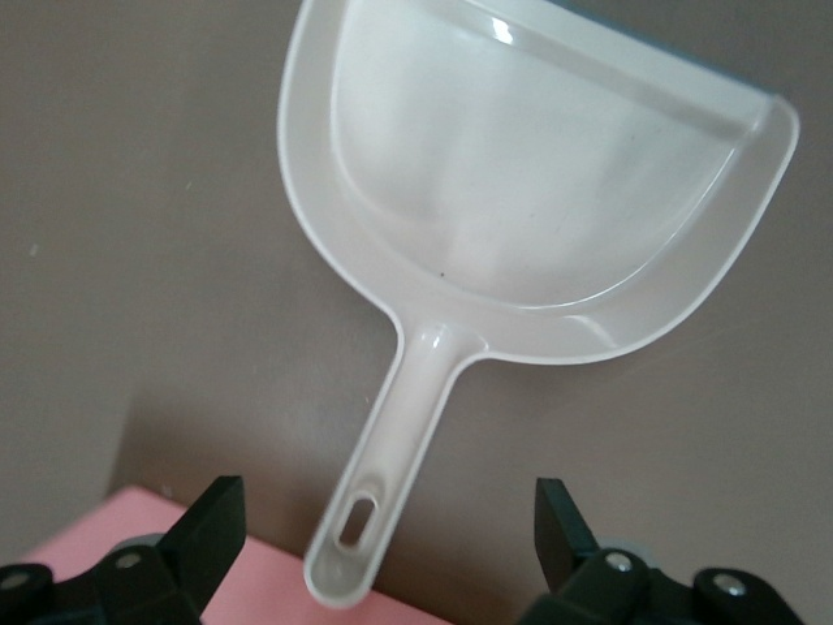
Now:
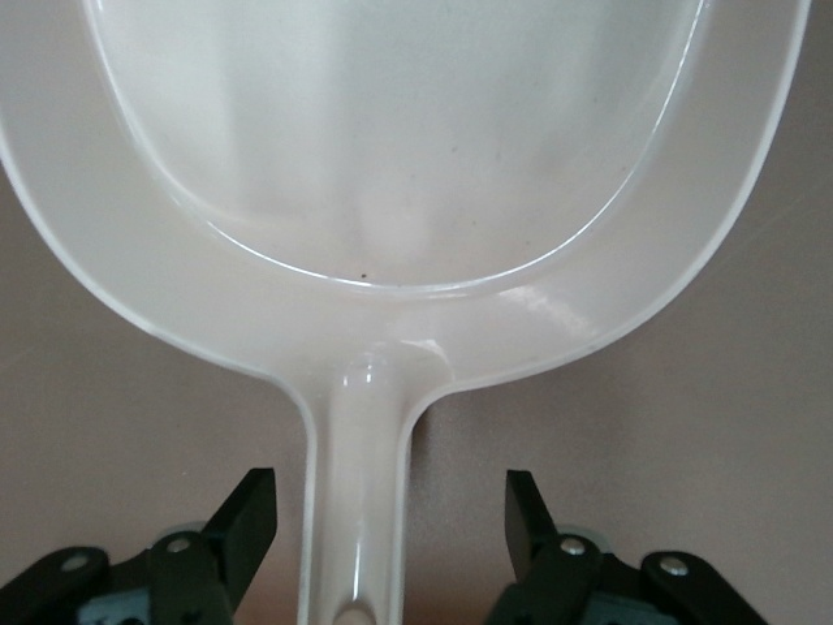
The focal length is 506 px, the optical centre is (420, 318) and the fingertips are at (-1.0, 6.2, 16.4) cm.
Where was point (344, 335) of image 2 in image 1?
[425, 309]
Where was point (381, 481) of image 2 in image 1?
[425, 401]
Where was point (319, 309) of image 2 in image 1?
[413, 287]
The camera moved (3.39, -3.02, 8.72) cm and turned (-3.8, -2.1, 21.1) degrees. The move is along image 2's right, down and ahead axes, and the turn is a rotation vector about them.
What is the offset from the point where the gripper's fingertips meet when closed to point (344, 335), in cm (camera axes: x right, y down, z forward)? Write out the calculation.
Same point in image 1: (425, 309)
Lens distortion: small
With the camera's turn undone = (425, 309) rotated by (3.8, 2.1, -21.1) degrees = (433, 271)
Shift in x = 433 − 344 = 89 px
Pixels from centre = 433 − 420 = 13 px
Depth = (focal length × move right − pixels from centre × move ahead) ÷ shift = (506 × 3.39 − 13 × 8.72) ÷ 89 = (1715.34 − 113.36) ÷ 89 = 1601.98 ÷ 89 = 18.0 cm
Right of the camera = (x − centre x) × depth ÷ focal length = (344 − 420) × 18.0 ÷ 506 = -2.7 cm
Down from the camera = (y − centre y) × depth ÷ focal length = (335 − 318) × 18.0 ÷ 506 = 0.6 cm
From the fingertips = (right, down, depth) − fingertips = (-2.7, 0.6, 18.0) − (-1.0, 6.2, 16.4) = (-1.7, -5.6, 1.6) cm
Between the fingers? no
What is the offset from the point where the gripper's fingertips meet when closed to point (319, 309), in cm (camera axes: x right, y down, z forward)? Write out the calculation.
Same point in image 1: (413, 287)
Lens distortion: small
With the camera's turn undone = (413, 287) rotated by (3.8, 2.1, -21.1) degrees = (414, 255)
Shift in x = 414 − 319 = 95 px
Pixels from centre = 414 − 420 = -6 px
Depth = (focal length × move right − pixels from centre × move ahead) ÷ shift = (506 × 3.39 − (-6) × 8.72) ÷ 95 = (1715.34 − (-52.32)) ÷ 95 = 1767.66 ÷ 95 = 18.6 cm
Right of the camera = (x − centre x) × depth ÷ focal length = (319 − 420) × 18.6 ÷ 506 = -3.7 cm
Down from the camera = (y − centre y) × depth ÷ focal length = (309 − 318) × 18.6 ÷ 506 = -0.3 cm
From the fingertips = (right, down, depth) − fingertips = (-3.7, -0.3, 18.6) − (-1.0, 6.2, 16.4) = (-2.7, -6.5, 2.2) cm
Between the fingers? no
